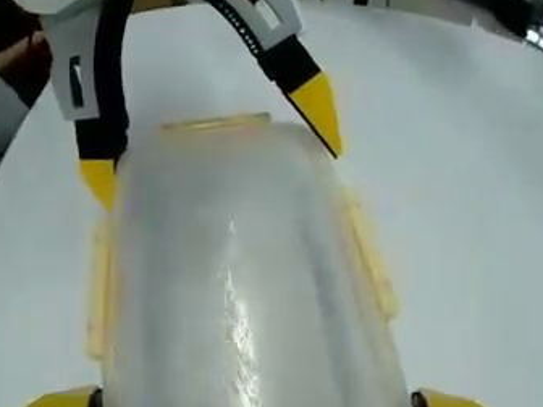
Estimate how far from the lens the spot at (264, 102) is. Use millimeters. Approx. 318 millimeters.
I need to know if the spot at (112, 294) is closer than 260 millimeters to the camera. Yes.
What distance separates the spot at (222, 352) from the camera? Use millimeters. Approx. 114 millimeters.
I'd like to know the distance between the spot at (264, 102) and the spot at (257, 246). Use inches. Approx. 8.3 inches.
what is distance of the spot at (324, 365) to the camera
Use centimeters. Approx. 11.1 centimeters.
